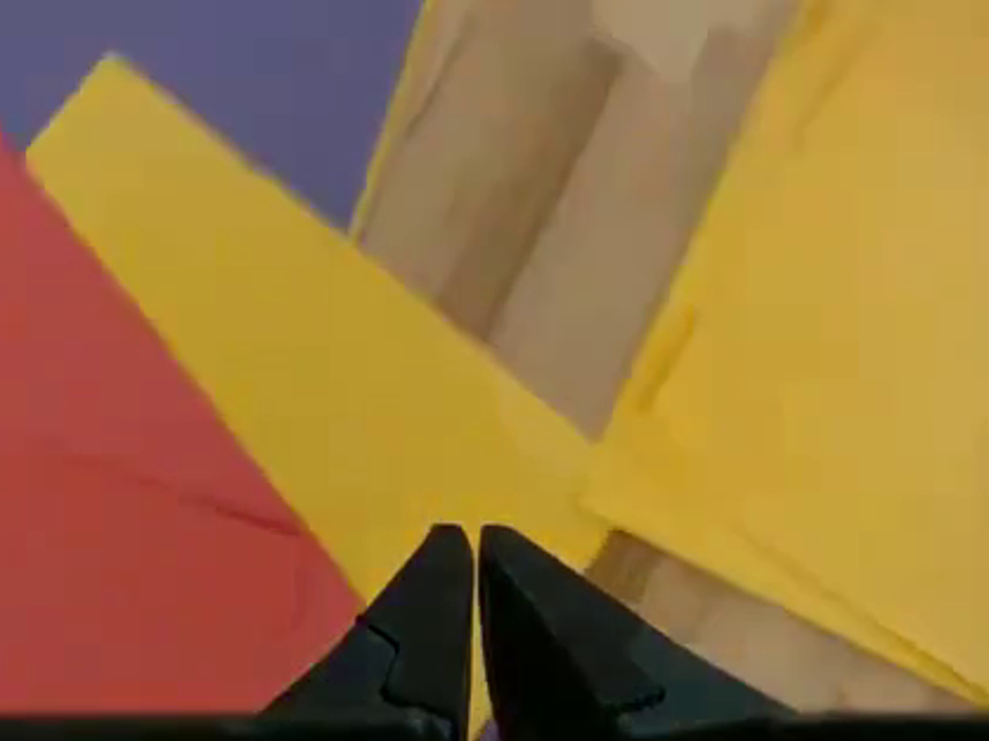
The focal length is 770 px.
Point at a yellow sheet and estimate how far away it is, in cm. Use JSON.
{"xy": [396, 436], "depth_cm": 26.0}
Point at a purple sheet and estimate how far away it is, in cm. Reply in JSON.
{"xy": [280, 67], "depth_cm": 24.5}
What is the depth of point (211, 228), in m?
0.242
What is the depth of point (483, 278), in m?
0.266
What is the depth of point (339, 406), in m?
0.255
